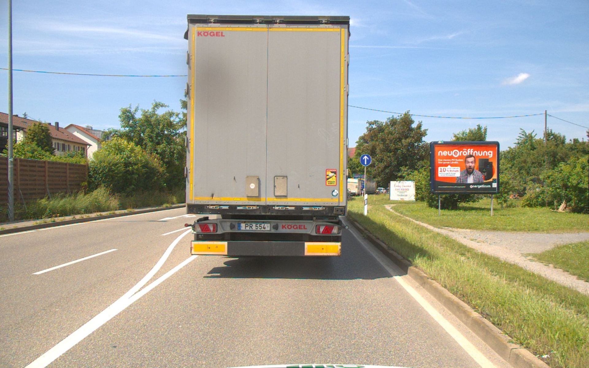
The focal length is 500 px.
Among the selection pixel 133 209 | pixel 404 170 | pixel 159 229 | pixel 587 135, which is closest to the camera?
pixel 159 229

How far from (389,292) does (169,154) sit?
26642mm

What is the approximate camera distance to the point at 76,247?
1134 centimetres

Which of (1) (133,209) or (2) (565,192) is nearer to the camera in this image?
(1) (133,209)

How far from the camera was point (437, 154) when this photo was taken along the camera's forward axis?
2803 cm

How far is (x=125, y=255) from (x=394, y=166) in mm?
42699

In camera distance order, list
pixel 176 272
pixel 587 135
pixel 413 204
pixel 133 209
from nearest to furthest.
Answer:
pixel 176 272
pixel 133 209
pixel 413 204
pixel 587 135

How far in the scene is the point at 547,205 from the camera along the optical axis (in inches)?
1399

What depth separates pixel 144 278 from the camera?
781 centimetres

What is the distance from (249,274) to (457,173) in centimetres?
2223

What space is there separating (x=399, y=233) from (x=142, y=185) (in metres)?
18.0

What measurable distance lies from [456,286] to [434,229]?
44.6 ft

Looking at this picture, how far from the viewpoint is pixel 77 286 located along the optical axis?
23.4 ft

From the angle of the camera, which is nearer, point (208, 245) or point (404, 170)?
point (208, 245)

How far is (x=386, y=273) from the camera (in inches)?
335

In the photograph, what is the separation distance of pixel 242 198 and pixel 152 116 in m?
28.0

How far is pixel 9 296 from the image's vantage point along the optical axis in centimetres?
647

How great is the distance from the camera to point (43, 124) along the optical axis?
59.7m

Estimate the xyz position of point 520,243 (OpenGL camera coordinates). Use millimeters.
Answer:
(7391, -2011, -16592)

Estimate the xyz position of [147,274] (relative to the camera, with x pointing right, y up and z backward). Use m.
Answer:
(-2.50, -1.46, -8.14)

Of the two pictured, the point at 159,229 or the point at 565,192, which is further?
the point at 565,192

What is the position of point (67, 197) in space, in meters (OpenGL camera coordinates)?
(-9.63, -0.64, -20.54)

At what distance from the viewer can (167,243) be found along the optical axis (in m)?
12.2
